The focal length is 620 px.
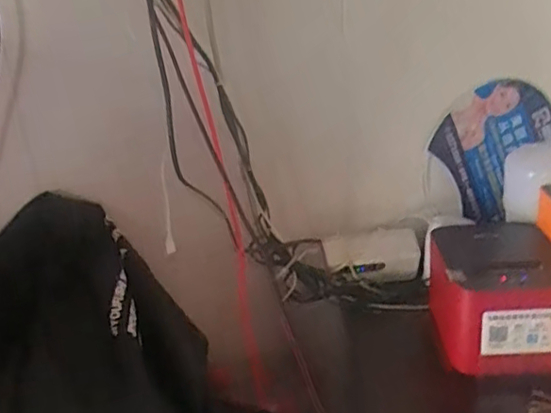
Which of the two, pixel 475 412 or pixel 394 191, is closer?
pixel 475 412

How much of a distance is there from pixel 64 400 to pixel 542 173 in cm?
59.5

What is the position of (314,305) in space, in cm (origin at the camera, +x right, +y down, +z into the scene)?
(5.0, 12.7, 79.3)

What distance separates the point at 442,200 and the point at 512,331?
279 millimetres

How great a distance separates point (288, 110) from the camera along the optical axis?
2.815ft

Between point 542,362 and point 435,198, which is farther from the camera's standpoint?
point 435,198

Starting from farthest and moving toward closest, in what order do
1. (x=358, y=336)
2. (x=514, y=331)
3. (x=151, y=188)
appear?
(x=151, y=188) > (x=358, y=336) > (x=514, y=331)

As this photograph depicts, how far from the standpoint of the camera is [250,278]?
780mm

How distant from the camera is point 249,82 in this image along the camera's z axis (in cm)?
78.3

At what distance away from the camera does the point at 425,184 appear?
2.644 feet

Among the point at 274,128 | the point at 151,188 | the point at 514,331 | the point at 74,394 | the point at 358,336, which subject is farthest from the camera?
the point at 151,188

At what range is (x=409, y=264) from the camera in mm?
776

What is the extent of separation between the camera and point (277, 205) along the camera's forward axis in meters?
0.847

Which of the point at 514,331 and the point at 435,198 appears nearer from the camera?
the point at 514,331

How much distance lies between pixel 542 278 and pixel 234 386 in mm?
417

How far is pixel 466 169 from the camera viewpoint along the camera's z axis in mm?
804

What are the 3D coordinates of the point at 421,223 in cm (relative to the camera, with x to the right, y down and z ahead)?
(18.6, 2.1, 78.8)

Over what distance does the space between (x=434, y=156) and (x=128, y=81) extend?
1.300ft

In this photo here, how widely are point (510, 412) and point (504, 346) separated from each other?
0.230ft

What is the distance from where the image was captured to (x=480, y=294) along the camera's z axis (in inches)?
22.69

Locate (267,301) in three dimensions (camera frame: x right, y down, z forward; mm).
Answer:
(-10, 122, 800)

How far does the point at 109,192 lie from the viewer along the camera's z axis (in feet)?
3.622

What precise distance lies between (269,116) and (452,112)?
242 millimetres
